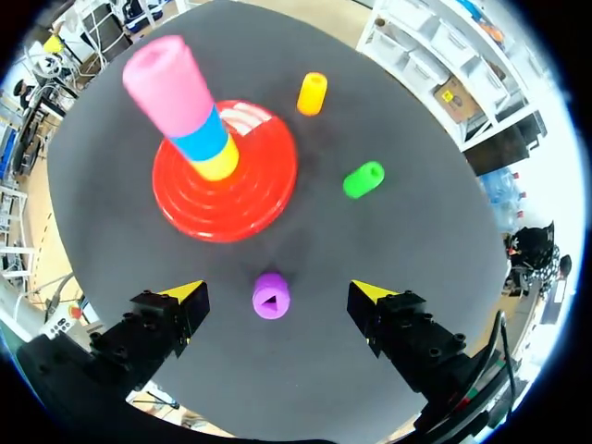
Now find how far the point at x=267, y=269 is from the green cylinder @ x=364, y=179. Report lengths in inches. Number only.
5.4
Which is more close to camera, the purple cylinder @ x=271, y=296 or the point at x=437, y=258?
purple cylinder @ x=271, y=296
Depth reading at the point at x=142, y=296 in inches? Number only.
2.5
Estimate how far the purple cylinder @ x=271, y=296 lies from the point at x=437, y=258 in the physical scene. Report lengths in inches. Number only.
9.7
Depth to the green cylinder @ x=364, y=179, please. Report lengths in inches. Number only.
7.0
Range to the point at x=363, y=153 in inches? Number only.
9.0
